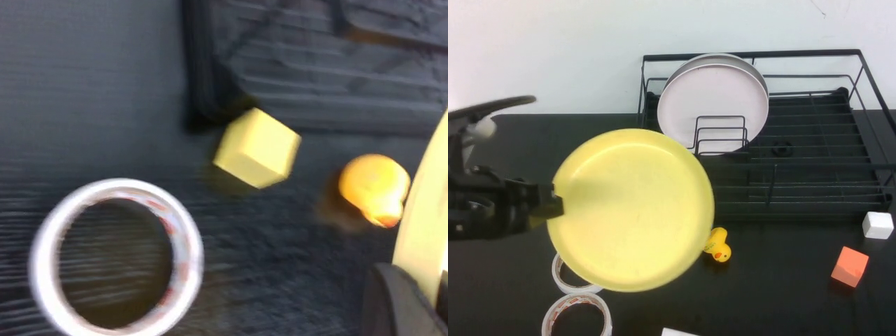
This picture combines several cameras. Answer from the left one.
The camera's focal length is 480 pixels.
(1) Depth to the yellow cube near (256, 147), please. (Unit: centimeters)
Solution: roughly 34.2 centimeters
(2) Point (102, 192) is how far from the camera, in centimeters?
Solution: roughly 29.0 centimeters
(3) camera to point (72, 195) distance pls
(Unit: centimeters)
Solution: roughly 30.3 centimeters
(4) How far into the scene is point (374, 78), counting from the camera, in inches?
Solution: roughly 18.0 inches
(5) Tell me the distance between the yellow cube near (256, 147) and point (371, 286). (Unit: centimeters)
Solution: roughly 23.8 centimeters
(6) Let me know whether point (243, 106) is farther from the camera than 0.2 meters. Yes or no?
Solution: yes
